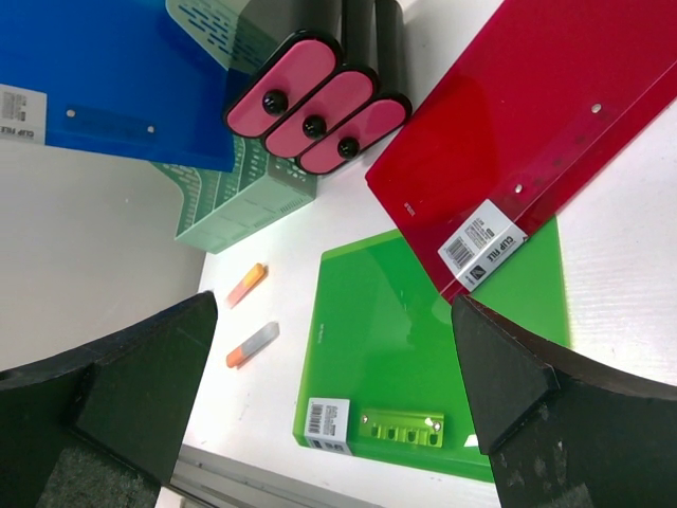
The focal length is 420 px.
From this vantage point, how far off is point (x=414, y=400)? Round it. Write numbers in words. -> fifteen inches
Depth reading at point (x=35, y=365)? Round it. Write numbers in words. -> three inches
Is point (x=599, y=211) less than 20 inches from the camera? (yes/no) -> yes
